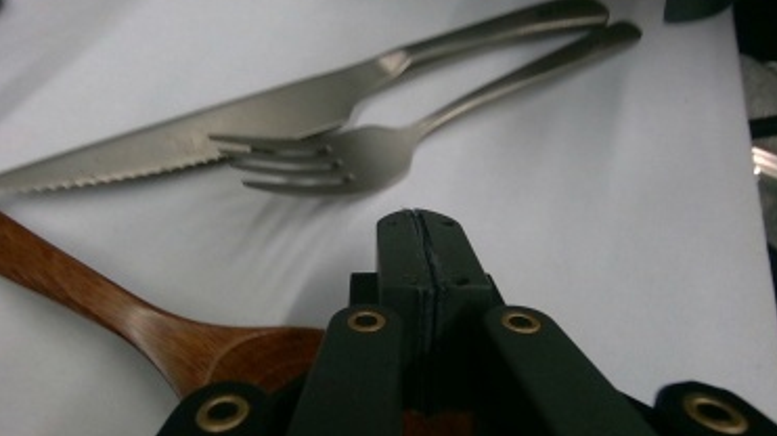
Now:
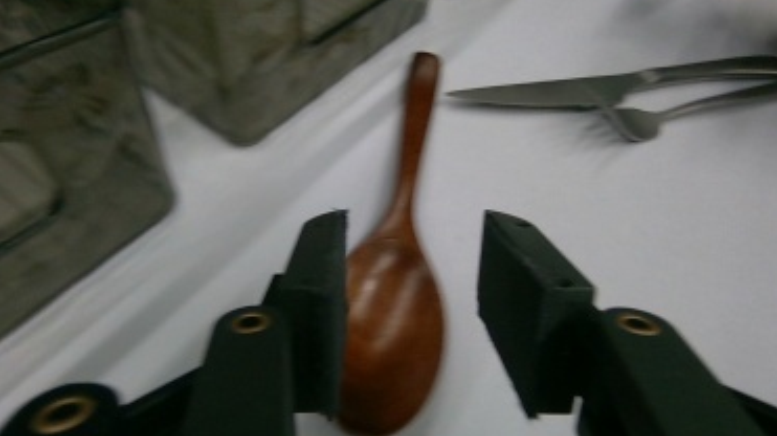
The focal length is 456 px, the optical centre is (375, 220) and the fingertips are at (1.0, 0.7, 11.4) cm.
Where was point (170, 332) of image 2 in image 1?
out of view
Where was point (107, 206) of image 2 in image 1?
out of view
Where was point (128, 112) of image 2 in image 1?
out of view
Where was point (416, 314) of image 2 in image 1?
out of view
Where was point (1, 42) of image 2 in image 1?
out of view
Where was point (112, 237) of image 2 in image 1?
out of view
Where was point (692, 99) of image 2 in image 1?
[465, 90]
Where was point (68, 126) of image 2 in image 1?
out of view
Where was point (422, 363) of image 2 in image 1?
out of view
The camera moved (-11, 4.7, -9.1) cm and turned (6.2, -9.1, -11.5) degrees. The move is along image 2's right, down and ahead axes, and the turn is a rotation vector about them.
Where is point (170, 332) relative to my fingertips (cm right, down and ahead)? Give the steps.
In image 1: out of view, so can't triangulate
Estimated depth ≈ 14.4 cm
Right of the camera = (x − centre x) × depth ÷ focal length = (170 − 375) × 14.4 ÷ 456 = -6.5 cm
Down from the camera = (y − centre y) × depth ÷ focal length = (332 − 220) × 14.4 ÷ 456 = 3.5 cm
From the fingertips = (right, down, depth) − fingertips = (-6.5, 3.5, 14.4) − (1.0, 0.7, 11.4) = (-7.5, 2.8, 3.0) cm
Is that point where the fingertips would close? no
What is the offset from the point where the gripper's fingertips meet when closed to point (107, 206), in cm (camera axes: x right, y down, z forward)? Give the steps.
In image 1: out of view, so can't triangulate
Estimated depth ≈ 14.0 cm
Right of the camera = (x − centre x) × depth ÷ focal length = (107 − 375) × 14.0 ÷ 456 = -8.2 cm
Down from the camera = (y − centre y) × depth ÷ focal length = (206 − 220) × 14.0 ÷ 456 = -0.4 cm
From the fingertips = (right, down, depth) − fingertips = (-8.2, -0.4, 14.0) − (1.0, 0.7, 11.4) = (-9.2, -1.1, 2.6) cm
Is that point where the fingertips would close? no
